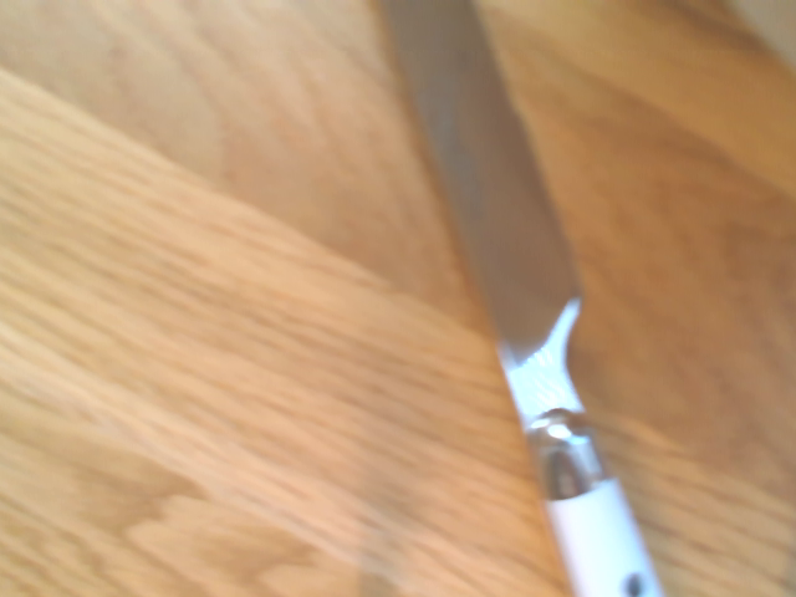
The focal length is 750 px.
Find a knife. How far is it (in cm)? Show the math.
Location: (515, 245)
Opposite edges: (488, 309), (577, 280)
Apparent span = sqrt((577 - 488)^2 + (309 - 280)^2) = 94 px
Real span ≈ 1.7 cm
Depth = focal length * real span / apparent span = 750 * 1.7 / 94 = 13.6 cm
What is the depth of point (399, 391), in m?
0.143
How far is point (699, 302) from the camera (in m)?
0.142
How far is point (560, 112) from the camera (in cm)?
13.9
